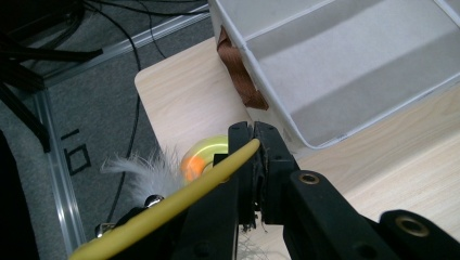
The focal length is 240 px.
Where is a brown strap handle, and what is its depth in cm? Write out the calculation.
Position in the image: (239, 73)
Edges: (219, 37), (257, 108)
Size in the image = sqrt((257 - 219)^2 + (108 - 37)^2) = 81 px
True size ≈ 10.9 cm
Depth = focal length * true size / size in the image = 240 * 10.9 / 81 = 32.3 cm
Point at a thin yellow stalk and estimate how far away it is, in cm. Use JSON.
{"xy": [217, 172], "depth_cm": 7.1}
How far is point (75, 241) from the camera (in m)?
1.027
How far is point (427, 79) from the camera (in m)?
0.446
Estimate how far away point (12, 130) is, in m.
1.192
